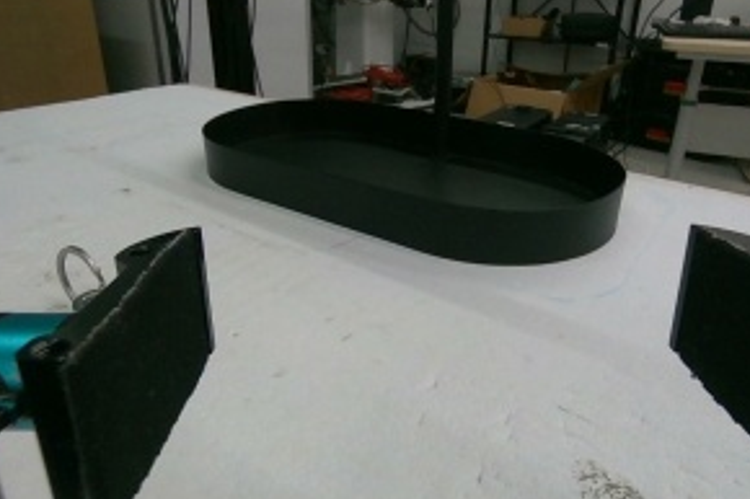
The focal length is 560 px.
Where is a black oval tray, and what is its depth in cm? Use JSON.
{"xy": [510, 177], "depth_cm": 39.3}
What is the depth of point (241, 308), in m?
0.240
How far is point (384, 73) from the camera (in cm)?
304.8
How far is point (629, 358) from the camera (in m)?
0.210
